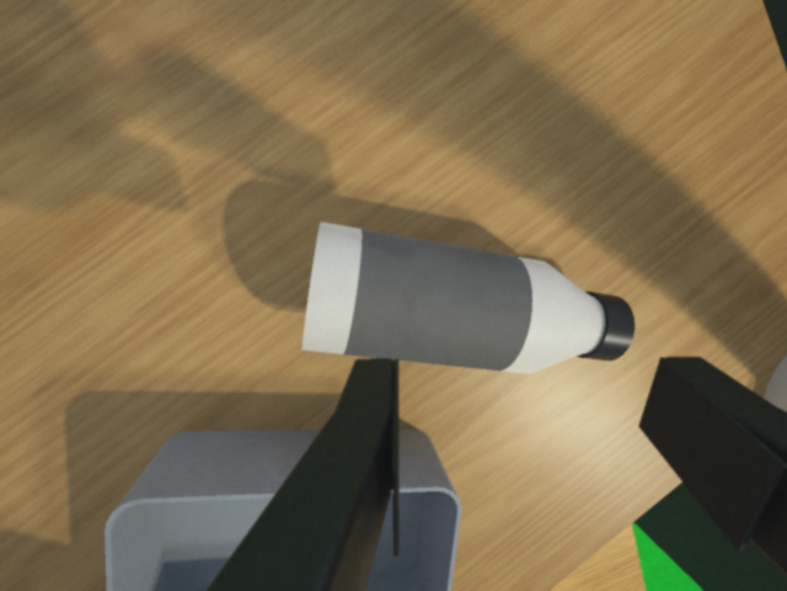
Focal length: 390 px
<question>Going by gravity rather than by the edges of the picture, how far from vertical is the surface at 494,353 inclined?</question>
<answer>59 degrees</answer>
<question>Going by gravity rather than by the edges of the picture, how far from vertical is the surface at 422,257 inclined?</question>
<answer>42 degrees</answer>
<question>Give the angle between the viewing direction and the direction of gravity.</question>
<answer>14 degrees</answer>
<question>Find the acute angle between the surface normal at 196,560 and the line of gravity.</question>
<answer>0 degrees</answer>
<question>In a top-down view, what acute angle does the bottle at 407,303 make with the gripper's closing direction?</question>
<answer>10 degrees</answer>
